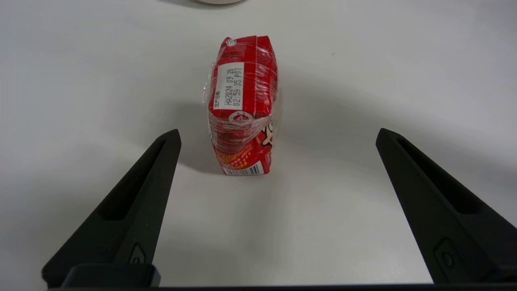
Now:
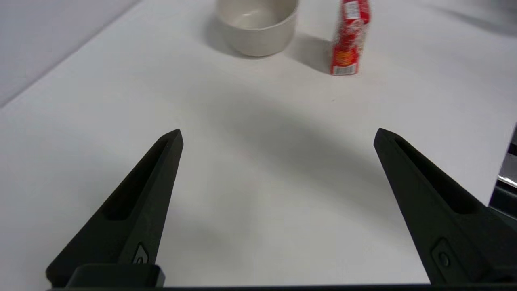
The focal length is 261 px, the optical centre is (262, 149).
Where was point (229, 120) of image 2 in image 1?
[191, 105]
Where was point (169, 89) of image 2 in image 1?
[76, 70]
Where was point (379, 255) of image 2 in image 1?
hidden
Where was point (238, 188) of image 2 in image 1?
[237, 210]
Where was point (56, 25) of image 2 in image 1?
out of view
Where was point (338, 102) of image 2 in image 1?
[339, 58]
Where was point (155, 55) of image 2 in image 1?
[35, 18]
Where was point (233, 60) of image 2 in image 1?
[174, 15]
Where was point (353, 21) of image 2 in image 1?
out of view
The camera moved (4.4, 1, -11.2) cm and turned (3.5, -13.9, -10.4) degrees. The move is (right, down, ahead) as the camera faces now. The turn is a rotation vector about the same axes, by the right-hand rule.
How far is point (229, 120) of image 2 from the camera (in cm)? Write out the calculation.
Match in image 1: (191, 105)
Lens distortion: small
Corrected for the turn = (191, 105) rotated by (-3.5, 13.9, 10.4) degrees = (263, 116)
Shift in x = 263 - 229 = 34 px
Pixels from centre = 263 - 262 = 1 px
Depth = (focal length · move right - pixels from centre · move ahead) / shift = (261 · 4.4 - 1 · (-11.2)) / 34 = (1148.4 - (-11.2)) / 34 = 1159.6 / 34 = 34.1 cm
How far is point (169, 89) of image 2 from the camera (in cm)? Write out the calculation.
Match in image 1: (76, 70)
Lens distortion: small
Corrected for the turn = (76, 70) rotated by (-3.5, 13.9, 10.4) degrees = (174, 73)
Shift in y = 73 - 89 = -16 px
Pixels from centre = 73 - 149 = -76 px
Depth = (focal length · move down - pixels from centre · move ahead) / shift = (261 · 1 - (-76) · (-11.2)) / (-16) = (261 - 851.2) / (-16) = -590.2 / (-16) = 36.9 cm
